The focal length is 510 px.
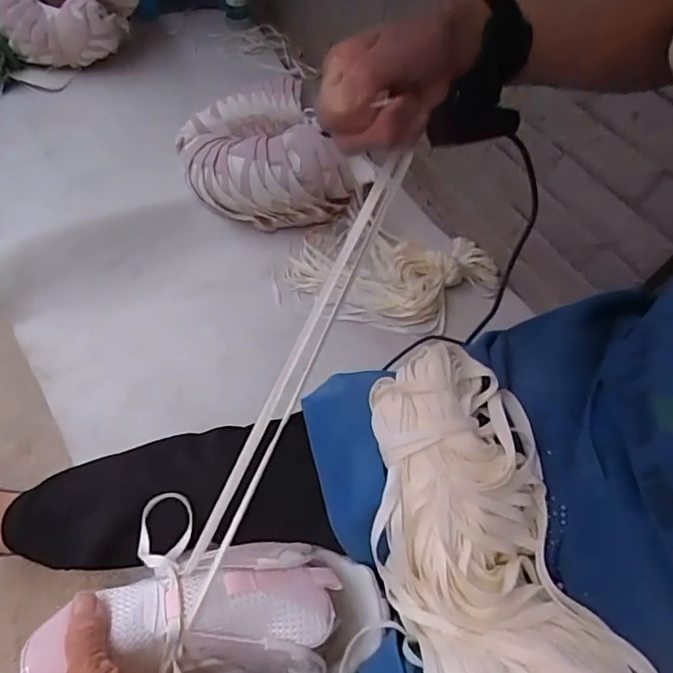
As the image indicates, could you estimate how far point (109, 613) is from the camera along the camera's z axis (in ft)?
1.098

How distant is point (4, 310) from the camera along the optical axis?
802 millimetres

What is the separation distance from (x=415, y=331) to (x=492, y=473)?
0.544 m

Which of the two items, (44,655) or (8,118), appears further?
(8,118)

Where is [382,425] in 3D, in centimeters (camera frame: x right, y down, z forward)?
(3.1, 6.3, 40.4)

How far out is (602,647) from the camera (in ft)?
1.188

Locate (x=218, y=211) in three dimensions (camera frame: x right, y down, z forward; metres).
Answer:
(-0.228, -0.241, 0.938)

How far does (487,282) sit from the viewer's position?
0.975m

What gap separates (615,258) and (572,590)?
0.538 metres

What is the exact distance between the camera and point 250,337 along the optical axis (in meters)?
0.902

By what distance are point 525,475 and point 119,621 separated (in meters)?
0.282

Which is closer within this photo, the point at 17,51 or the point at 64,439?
the point at 64,439

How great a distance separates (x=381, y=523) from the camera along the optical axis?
0.393m

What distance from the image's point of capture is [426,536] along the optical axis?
38.6cm

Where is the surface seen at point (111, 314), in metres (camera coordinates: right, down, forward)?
(-0.406, -0.041, 0.878)

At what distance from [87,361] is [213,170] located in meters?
0.408

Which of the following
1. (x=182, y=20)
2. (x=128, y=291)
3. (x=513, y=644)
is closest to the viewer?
(x=513, y=644)

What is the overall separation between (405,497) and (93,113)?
128.2 cm

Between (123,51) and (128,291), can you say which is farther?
(123,51)

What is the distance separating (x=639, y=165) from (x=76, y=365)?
2.861 feet

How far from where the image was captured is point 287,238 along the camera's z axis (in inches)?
38.50

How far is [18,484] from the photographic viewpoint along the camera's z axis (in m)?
0.712

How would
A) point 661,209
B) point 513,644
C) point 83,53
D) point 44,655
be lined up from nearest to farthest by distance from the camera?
point 44,655
point 513,644
point 661,209
point 83,53
